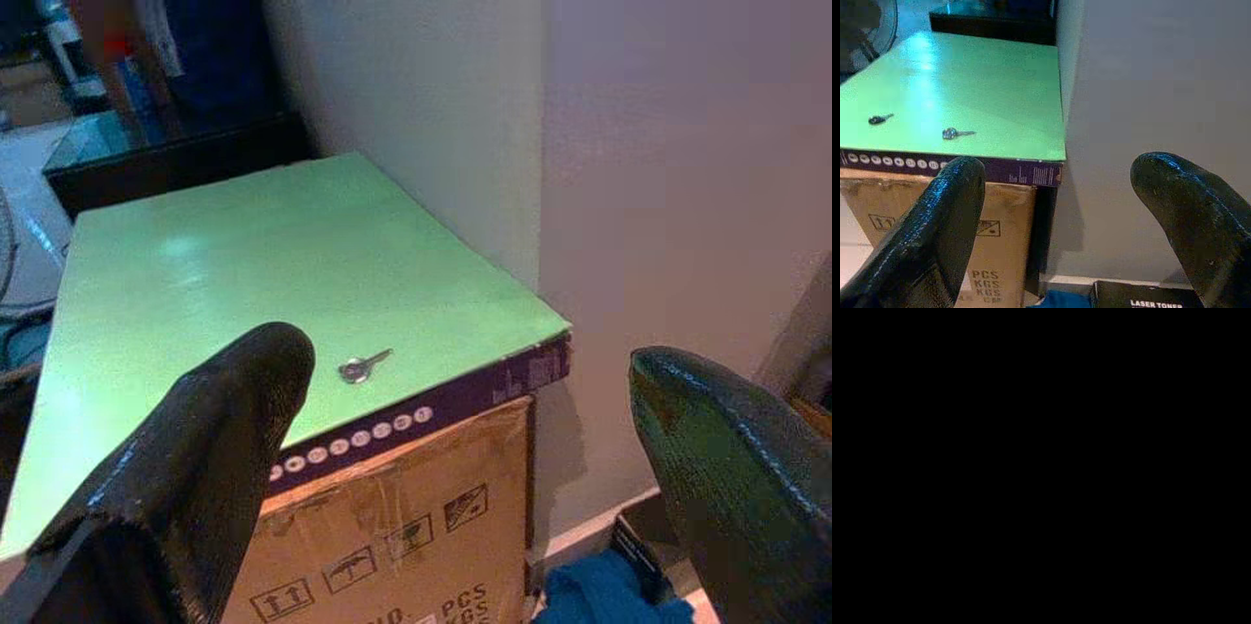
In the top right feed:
Q: What depth does the camera see the black toner box @ (x=1146, y=301) at?
A: 675 millimetres
Q: Which would the camera see as farther away: the point at (x=1195, y=66) or the point at (x=1071, y=154)?
A: the point at (x=1071, y=154)
Q: Taking depth into account, what's the distance between the point at (x=886, y=54) and the point at (x=873, y=241)?
A: 459 millimetres
Q: Work out how far the point at (x=873, y=241) is from the camera's viewpoint.
A: 516 millimetres
Q: Give the range difference of the point at (x=886, y=54) relative to the point at (x=1027, y=101).
A: 129 millimetres
Q: Could you estimate how far the point at (x=882, y=94) is from the camera?
A: 520 millimetres
Q: So how far away from us is the point at (x=976, y=283) in this picture?
A: 604 millimetres
